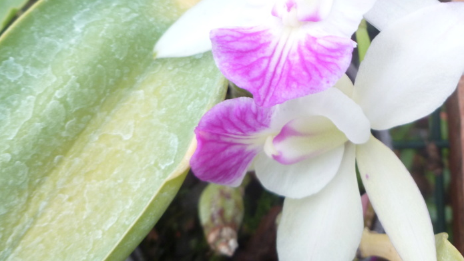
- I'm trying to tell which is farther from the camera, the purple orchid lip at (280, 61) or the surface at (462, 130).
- The surface at (462, 130)
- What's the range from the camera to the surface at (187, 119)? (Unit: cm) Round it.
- 19 cm
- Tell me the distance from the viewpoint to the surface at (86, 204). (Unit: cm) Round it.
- 18 cm
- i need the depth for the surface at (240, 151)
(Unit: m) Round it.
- 0.18 m
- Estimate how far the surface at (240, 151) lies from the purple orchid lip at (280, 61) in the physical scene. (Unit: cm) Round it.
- 3 cm
